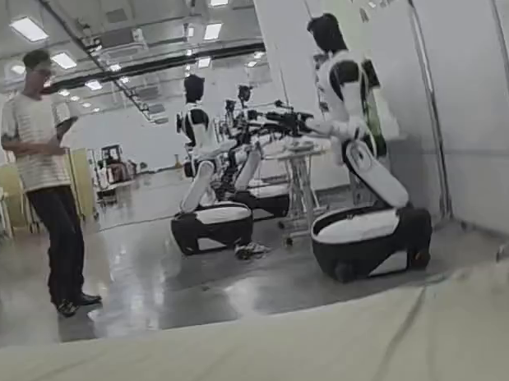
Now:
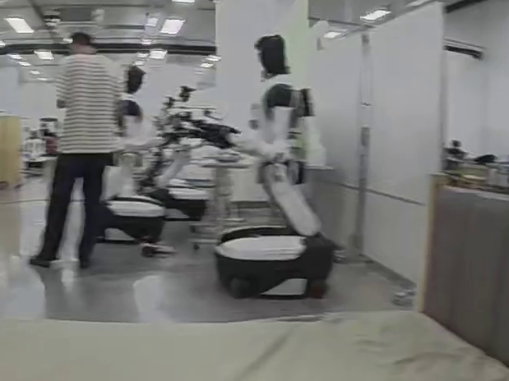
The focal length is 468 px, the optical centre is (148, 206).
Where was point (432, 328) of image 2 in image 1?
out of view
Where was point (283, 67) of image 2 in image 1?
[340, 44]
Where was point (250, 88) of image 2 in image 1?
[311, 72]
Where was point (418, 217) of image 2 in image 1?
[506, 164]
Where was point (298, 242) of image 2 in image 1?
[392, 215]
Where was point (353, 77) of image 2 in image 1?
[408, 40]
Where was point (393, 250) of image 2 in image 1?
[484, 206]
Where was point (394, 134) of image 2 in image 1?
[461, 88]
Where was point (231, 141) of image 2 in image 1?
[307, 127]
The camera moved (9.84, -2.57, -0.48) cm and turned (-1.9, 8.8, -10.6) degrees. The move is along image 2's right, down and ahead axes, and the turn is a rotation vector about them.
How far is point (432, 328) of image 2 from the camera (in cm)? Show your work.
In image 1: out of view, so can't triangulate
Estimated depth ≈ 101.8 cm
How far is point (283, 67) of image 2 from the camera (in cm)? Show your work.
In image 1: (340, 44)
Lens distortion: too large to triangulate
Estimated depth ≈ 266.0 cm
